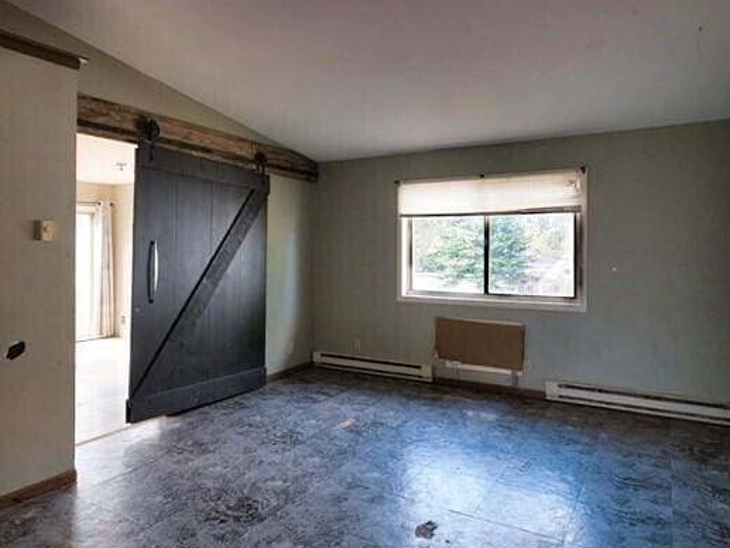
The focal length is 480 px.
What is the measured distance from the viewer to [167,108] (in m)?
3.93

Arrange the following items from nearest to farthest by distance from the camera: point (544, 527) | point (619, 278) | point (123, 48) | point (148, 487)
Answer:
point (544, 527) → point (148, 487) → point (123, 48) → point (619, 278)

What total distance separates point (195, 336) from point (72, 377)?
1.34m

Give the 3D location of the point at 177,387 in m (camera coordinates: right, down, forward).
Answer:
(-1.56, 0.94, 4.08)

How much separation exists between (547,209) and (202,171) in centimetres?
312

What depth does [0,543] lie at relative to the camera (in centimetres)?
234

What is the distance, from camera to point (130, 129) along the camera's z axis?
3.66m

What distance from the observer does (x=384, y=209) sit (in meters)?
5.22

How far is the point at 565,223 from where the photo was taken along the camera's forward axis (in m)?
4.29

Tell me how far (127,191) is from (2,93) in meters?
4.89

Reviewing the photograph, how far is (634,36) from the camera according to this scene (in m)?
2.66

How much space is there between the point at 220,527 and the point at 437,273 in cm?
326

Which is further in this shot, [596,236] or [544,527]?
[596,236]

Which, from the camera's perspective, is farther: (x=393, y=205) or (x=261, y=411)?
(x=393, y=205)

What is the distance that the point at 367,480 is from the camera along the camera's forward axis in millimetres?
2898

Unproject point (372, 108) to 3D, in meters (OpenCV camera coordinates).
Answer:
(0.06, -1.42, 3.99)

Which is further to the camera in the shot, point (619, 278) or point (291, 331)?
point (291, 331)

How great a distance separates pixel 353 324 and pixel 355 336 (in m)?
0.14

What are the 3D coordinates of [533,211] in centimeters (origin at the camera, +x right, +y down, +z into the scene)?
(158, -59, 437)

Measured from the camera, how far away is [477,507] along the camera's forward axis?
2.58 meters

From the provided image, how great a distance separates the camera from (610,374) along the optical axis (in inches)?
161

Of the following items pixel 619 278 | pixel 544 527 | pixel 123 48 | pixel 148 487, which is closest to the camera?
pixel 544 527

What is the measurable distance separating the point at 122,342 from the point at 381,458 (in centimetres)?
520
